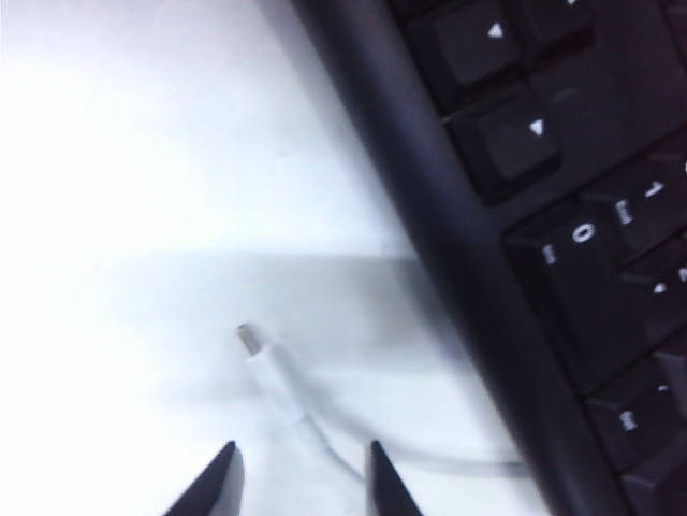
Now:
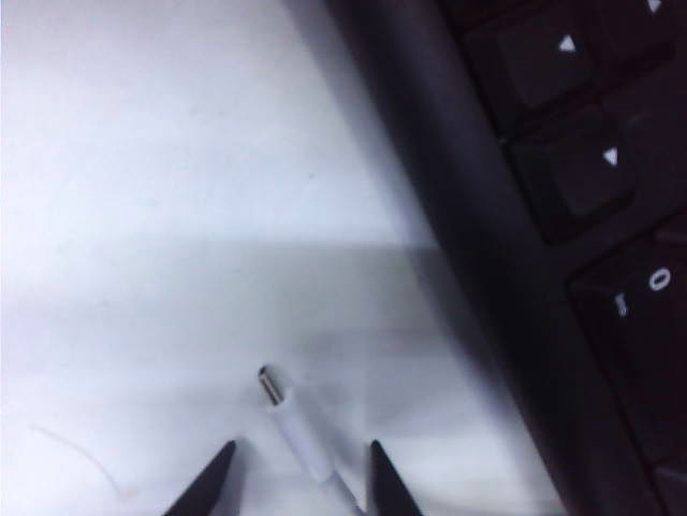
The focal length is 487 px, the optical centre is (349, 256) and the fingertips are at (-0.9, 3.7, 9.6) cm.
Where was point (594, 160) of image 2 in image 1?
[522, 131]
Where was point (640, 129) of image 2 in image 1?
[563, 103]
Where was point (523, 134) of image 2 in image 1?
[459, 108]
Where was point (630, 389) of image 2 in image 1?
[561, 329]
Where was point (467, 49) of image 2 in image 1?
[410, 37]
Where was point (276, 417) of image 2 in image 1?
[252, 365]
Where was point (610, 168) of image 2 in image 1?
[536, 137]
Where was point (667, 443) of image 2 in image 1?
[596, 377]
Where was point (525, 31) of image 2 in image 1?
[459, 19]
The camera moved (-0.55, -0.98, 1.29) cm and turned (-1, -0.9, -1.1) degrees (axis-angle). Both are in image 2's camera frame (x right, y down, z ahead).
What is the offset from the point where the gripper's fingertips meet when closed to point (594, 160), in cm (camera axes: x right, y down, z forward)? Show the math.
In image 1: (522, 131)
Lens distortion: small
Corrected for the turn = (522, 131) rotated by (1, 0.9, 1.1) degrees = (534, 125)
Shift in x = 534 - 594 = -60 px
Pixels from centre = 534 - 349 = 185 px
Depth = (focal length * move right - pixels from centre * move ahead) / shift = (487 * (-0.55) - 185 * 1.29) / (-60) = (-267.85 - 238.65) / (-60) = -506.5 / (-60) = 8.4 cm
Right of the camera = (x - centre x) * depth / focal length = (594 - 349) * 8.4 / 487 = 4.2 cm
Down from the camera = (y - centre y) * depth / focal length = (160 - 256) * 8.4 / 487 = -1.7 cm
Offset = (right, down, depth) - fingertips = (4.2, -1.7, 8.4) - (-0.9, 3.7, 9.6) = (5.1, -5.4, -1.2) cm
Between the fingers? no
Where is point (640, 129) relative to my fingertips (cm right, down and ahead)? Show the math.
In image 1: (563, 103)
Lens distortion: small
Corrected for the turn = (563, 103) rotated by (1, 0.9, 1.1) degrees = (576, 97)
Shift in x = 576 - 640 = -64 px
Pixels from centre = 576 - 349 = 227 px
Depth = (focal length * move right - pixels from centre * move ahead) / shift = (487 * (-0.55) - 227 * 1.29) / (-64) = (-267.85 - 292.83) / (-64) = -560.68 / (-64) = 8.8 cm
Right of the camera = (x - centre x) * depth / focal length = (640 - 349) * 8.8 / 487 = 5.3 cm
Down from the camera = (y - centre y) * depth / focal length = (129 - 256) * 8.8 / 487 = -2.3 cm
Offset = (right, down, depth) - fingertips = (5.3, -2.3, 8.8) - (-0.9, 3.7, 9.6) = (6.2, -6.0, -0.8) cm
Between the fingers? no
